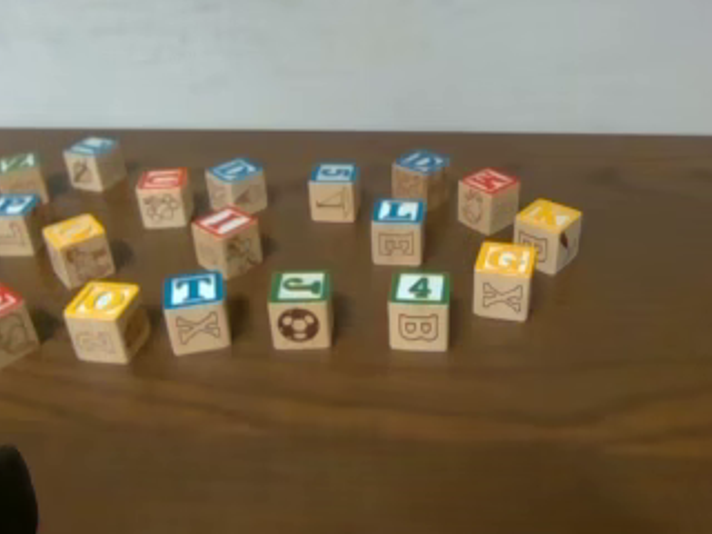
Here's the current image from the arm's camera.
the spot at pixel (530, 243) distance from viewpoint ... 0.427 m
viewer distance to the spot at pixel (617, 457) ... 0.311 m
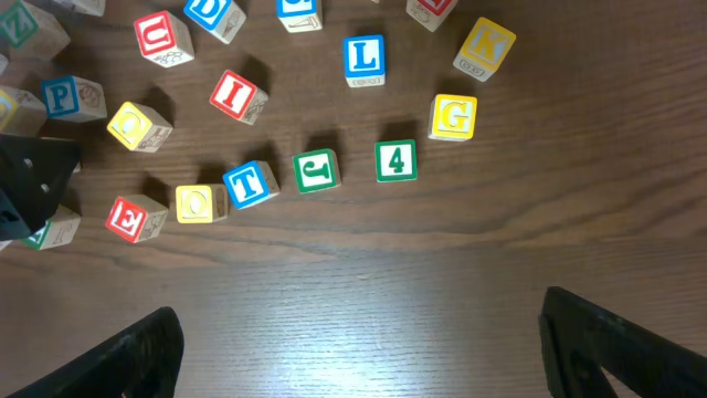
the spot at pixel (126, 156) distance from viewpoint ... 0.322 m
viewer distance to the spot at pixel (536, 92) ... 0.286 m
